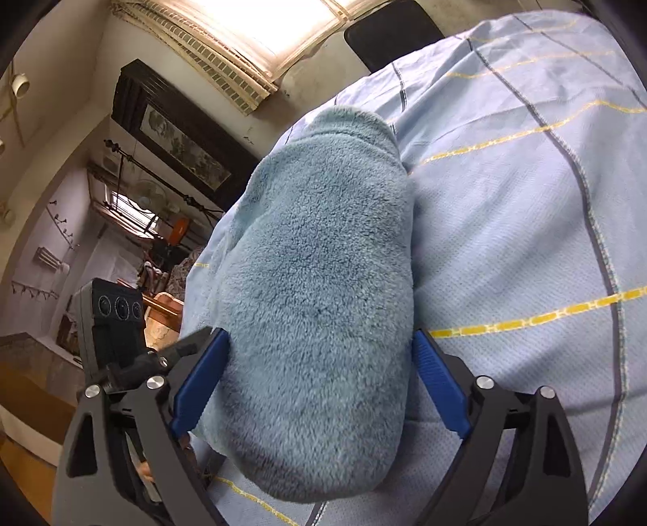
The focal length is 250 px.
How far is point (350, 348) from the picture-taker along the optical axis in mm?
93

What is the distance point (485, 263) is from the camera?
0.389 feet

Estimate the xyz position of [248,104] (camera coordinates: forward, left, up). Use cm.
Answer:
(111.5, 38.9, 86.9)

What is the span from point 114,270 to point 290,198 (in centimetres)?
470.8

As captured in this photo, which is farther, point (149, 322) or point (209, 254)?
point (149, 322)

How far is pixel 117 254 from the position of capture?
10.802ft

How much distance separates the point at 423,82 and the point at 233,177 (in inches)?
62.85

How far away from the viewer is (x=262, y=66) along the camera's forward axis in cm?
105.9

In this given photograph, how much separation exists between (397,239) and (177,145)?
1.893 metres

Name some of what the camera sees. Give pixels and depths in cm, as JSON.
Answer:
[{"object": "sheet", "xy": [525, 211], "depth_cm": 11.1}]

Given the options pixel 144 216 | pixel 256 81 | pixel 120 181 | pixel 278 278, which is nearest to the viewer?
pixel 278 278

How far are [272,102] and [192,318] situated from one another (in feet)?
4.474

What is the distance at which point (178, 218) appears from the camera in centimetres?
247.5

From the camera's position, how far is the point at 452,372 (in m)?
0.076

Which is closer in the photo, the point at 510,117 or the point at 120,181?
the point at 510,117

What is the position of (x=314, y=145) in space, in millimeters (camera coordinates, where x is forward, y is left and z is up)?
(158, 4, 82)

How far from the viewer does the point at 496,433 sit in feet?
0.150

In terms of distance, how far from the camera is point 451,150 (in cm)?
18.5
